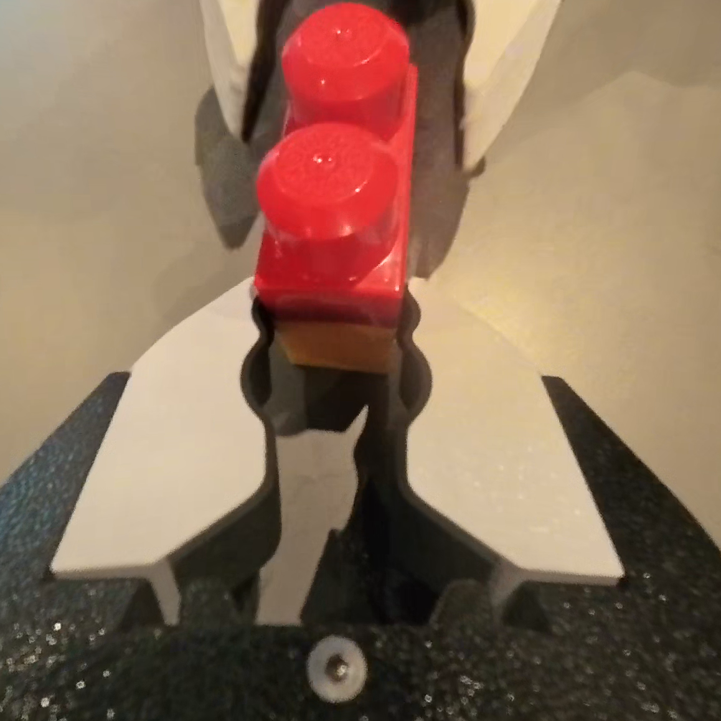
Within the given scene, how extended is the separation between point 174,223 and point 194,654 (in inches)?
6.04

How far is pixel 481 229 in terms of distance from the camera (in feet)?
0.564

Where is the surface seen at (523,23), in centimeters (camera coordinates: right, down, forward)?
(3.8, -7.8, 11.2)

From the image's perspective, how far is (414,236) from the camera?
0.561 ft

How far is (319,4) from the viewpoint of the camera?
0.674ft

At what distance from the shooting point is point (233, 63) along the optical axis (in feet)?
0.398

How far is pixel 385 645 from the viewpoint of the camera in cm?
5.4

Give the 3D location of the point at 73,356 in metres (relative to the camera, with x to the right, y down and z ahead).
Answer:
(-0.094, -0.002, 0.159)

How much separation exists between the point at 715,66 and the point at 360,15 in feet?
0.559

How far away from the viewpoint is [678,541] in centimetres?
7.1

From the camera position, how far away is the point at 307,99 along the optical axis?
3.84 inches

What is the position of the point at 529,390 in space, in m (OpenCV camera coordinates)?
(0.030, 0.005, 0.093)

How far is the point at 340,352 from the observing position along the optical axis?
0.441 ft

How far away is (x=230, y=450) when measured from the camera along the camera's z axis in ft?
0.257
